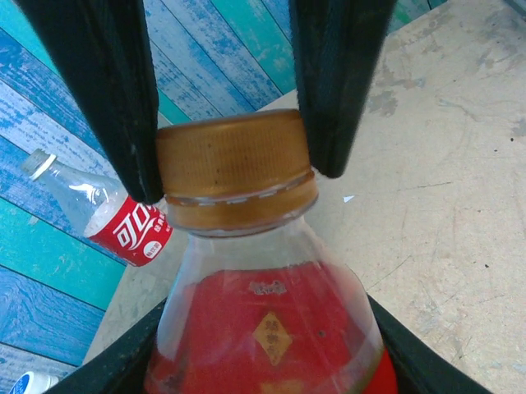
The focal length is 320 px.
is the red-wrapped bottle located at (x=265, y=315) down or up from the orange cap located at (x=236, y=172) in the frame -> down
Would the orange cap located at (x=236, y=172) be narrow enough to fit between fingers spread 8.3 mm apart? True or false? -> False.
